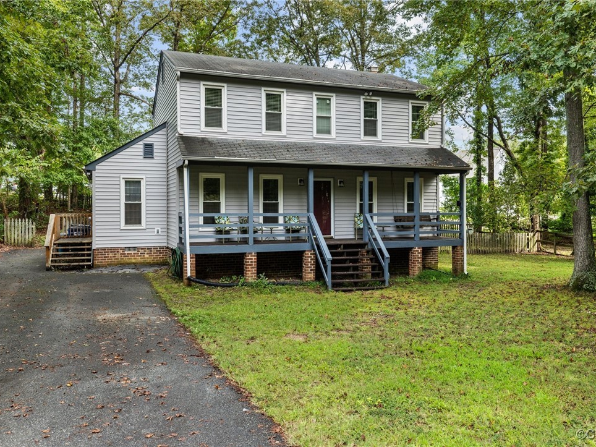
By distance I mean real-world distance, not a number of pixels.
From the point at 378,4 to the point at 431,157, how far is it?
17631mm

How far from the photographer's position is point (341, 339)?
638 centimetres

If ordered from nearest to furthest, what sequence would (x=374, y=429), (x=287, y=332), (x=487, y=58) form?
(x=374, y=429) < (x=287, y=332) < (x=487, y=58)

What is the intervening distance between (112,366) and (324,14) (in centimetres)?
2630

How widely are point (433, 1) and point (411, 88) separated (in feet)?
8.91

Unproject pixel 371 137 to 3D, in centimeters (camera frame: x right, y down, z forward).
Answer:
(249, -292, 1376)

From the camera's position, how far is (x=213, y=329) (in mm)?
6891

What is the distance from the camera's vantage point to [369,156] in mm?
12636

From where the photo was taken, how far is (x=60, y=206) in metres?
28.4

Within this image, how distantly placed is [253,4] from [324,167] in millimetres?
19708

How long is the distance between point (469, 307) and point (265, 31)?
2405cm

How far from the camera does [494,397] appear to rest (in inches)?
170

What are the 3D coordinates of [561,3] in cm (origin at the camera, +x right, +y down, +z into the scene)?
(546, -456, 831)

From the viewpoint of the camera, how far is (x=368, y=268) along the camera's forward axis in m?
11.7

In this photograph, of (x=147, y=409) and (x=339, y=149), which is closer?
(x=147, y=409)

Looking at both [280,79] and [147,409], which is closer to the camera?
[147,409]

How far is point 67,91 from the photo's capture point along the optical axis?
68.5 ft

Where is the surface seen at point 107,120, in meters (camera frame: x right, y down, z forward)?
(-10.32, -5.56, 22.27)

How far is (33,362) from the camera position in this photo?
18.1ft

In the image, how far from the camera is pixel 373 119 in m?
13.8

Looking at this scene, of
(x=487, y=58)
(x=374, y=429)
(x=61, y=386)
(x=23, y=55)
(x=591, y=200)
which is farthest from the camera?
(x=591, y=200)

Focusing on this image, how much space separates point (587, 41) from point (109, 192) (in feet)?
43.5

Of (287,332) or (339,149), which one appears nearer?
(287,332)
